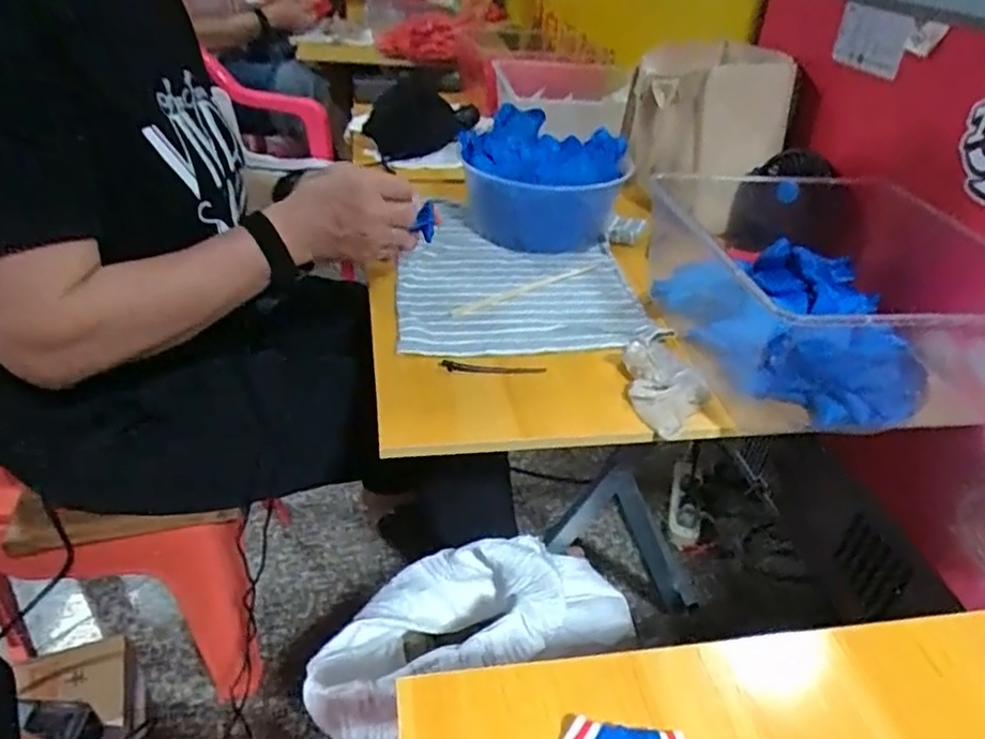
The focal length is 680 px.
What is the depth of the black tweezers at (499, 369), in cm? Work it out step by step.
Opposite edges: (439, 363), (544, 372)
Actual size across the line of sight ≈ 10.3 cm
Size in the image = √((544 - 439)² + (372 - 363)²) = 105 px
Distance = focal length · actual size / size in the image = 680 · 10.3 / 105 = 66.7 cm
